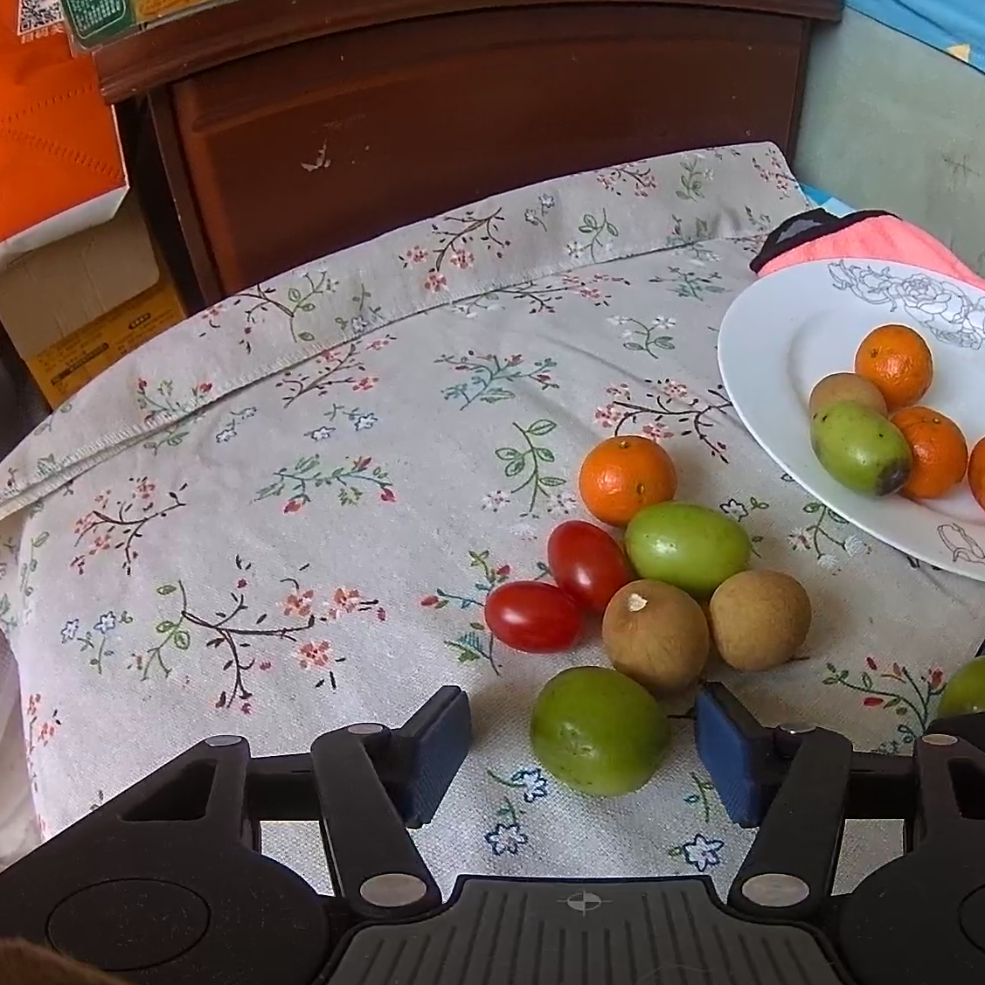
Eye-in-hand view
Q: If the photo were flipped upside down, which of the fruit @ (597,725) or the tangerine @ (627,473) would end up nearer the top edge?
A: The fruit.
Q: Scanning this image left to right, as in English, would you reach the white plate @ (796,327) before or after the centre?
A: After.
